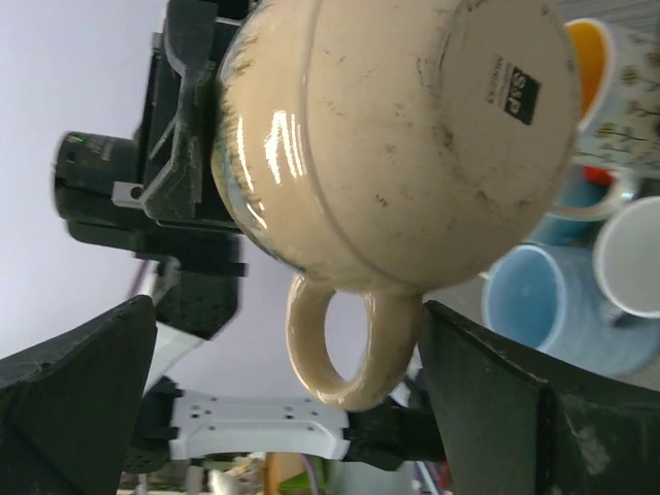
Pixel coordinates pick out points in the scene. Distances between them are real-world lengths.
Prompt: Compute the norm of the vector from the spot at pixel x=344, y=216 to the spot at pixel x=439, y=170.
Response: 2.3 cm.

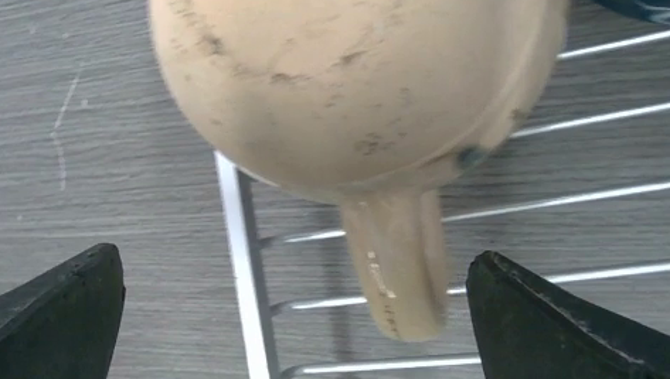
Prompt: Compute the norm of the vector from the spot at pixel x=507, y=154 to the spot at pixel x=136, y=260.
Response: 17.3 cm.

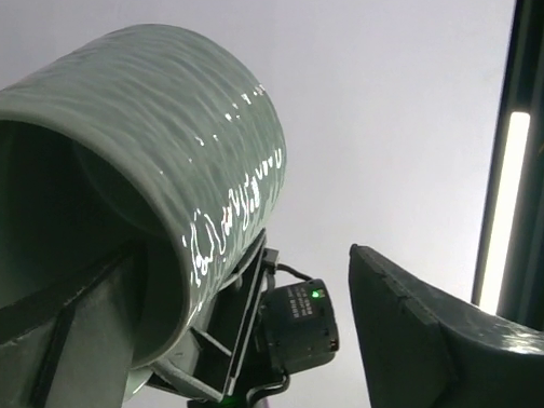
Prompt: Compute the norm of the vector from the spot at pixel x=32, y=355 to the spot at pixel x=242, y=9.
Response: 67.2 cm.

